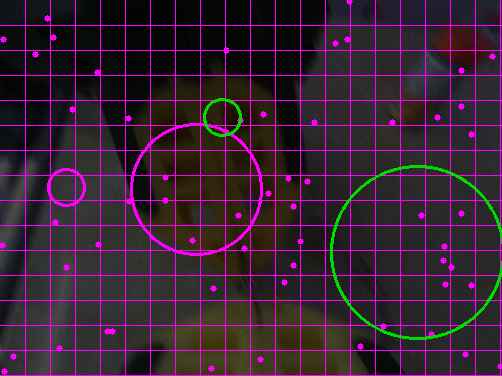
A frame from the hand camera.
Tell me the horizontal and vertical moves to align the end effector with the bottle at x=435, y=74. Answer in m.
right: 0.19 m / up: 0.05 m

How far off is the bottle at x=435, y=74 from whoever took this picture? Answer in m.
0.32 m

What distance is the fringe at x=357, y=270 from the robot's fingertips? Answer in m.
0.18 m

